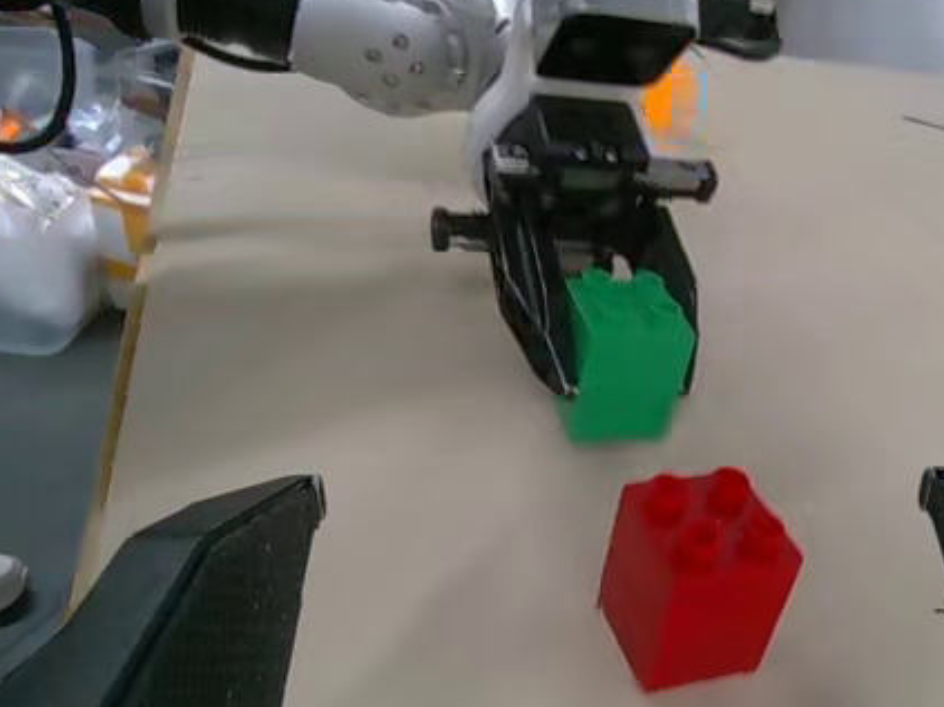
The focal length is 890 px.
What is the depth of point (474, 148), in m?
0.317
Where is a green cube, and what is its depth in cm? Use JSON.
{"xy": [632, 328], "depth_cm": 25.1}
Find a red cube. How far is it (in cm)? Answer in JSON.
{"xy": [701, 565], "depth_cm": 18.2}
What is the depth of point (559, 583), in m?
0.224
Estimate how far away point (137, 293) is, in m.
0.300
